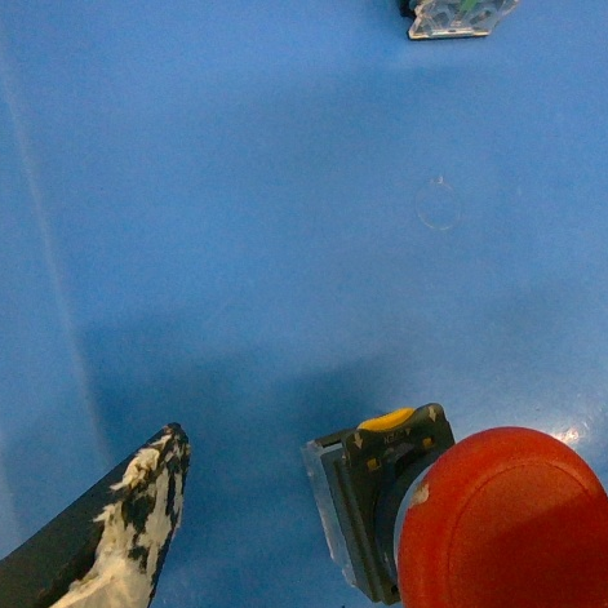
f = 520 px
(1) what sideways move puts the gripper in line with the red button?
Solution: The side-to-side move that centers the gripper on the red button is 0.012m right.
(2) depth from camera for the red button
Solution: Relative to the camera, the red button sits at a depth of 0.074m.
